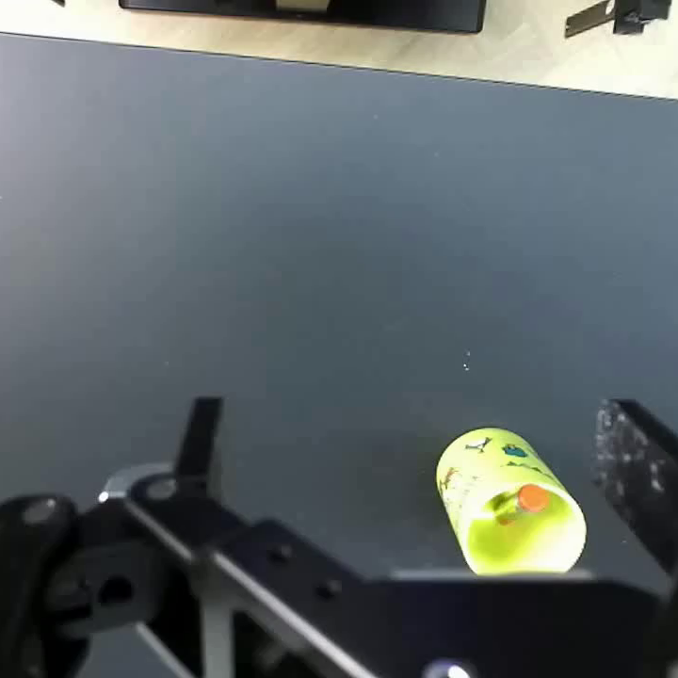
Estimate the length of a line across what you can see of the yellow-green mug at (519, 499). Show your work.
Actual size ≈ 8.2 cm
Endpoints: (453, 528), (561, 482)
Apparent size = √((561 − 453)² + (528 − 482)²) = 117 px
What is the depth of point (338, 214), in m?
0.520
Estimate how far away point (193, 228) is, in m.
0.524
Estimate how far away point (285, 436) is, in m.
0.574
